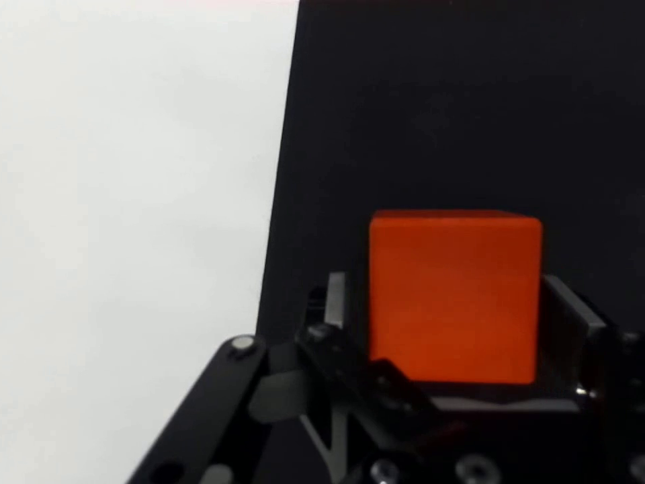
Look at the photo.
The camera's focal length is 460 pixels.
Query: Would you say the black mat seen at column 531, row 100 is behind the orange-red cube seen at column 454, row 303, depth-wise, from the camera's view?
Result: Yep
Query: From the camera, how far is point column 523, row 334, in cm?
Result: 13.4 centimeters
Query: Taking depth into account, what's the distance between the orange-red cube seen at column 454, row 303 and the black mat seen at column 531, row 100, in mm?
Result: 91 millimeters
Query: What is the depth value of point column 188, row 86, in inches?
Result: 7.5 inches
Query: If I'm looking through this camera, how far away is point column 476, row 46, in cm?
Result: 17.2 centimeters
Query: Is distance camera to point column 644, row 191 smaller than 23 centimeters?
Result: Yep
